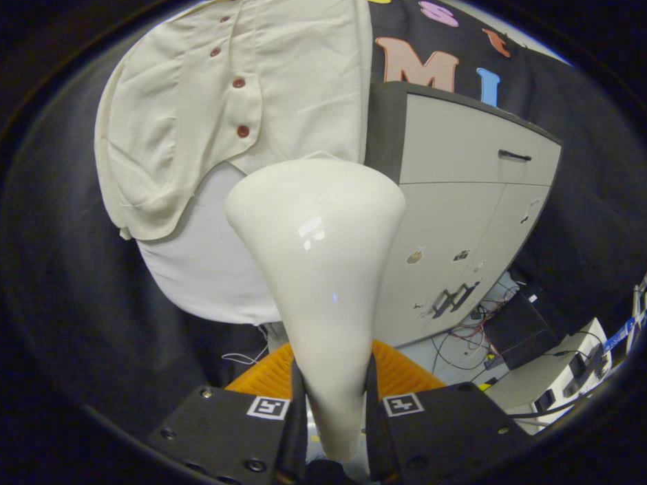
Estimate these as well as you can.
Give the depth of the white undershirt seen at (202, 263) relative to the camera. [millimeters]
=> Somewhere near 291mm.
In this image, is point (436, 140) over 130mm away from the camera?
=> Yes
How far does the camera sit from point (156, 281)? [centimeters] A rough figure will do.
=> Approximately 29cm.
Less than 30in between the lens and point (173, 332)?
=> Yes
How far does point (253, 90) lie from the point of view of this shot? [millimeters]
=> I'd estimate 181mm.
